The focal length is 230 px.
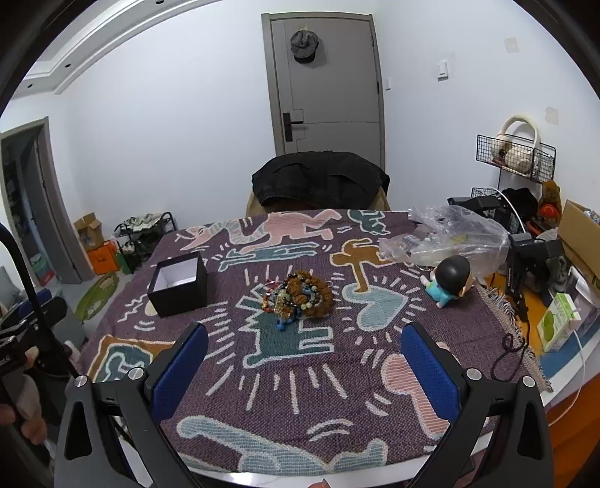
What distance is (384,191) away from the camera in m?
0.856

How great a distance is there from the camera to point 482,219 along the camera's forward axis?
0.349 m

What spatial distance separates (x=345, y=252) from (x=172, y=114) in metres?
1.846

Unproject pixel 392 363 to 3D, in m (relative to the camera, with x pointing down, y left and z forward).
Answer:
(0.136, -0.115, 0.263)

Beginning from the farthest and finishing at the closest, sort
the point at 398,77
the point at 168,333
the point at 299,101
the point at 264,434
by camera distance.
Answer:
the point at 299,101
the point at 398,77
the point at 168,333
the point at 264,434

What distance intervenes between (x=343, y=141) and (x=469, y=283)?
65.31 inches

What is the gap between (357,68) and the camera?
130.9 cm

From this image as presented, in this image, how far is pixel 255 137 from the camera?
5.193 feet

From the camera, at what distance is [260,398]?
9.54 inches

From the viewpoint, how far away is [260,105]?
1447 mm

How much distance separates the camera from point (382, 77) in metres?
1.313

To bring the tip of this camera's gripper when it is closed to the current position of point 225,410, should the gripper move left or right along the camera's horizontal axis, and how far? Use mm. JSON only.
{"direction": "left", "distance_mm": 96}

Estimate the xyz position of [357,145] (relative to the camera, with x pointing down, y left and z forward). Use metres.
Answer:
(-0.908, -0.435, 1.666)

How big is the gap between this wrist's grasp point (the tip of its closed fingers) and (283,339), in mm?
212

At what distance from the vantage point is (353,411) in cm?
21.7

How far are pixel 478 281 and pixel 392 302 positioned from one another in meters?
0.200

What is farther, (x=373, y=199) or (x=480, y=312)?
(x=373, y=199)

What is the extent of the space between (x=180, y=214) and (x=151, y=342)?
1.831m

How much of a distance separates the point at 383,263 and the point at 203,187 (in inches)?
68.74

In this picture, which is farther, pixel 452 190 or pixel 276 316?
pixel 452 190

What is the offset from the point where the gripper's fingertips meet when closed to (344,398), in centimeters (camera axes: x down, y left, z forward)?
(12.9, -4.7, 10.6)

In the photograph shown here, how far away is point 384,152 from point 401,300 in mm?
1716

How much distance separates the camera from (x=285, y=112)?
1.491 metres

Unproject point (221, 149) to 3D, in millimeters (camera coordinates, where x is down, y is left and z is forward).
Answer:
(-858, 651, 1604)

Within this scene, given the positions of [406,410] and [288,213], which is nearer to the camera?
[406,410]

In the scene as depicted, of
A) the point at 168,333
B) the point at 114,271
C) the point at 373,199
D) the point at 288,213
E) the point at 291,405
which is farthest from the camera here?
the point at 114,271

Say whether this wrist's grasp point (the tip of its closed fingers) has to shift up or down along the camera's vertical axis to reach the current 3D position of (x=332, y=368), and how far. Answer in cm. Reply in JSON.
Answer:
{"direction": "down", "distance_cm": 10.4}
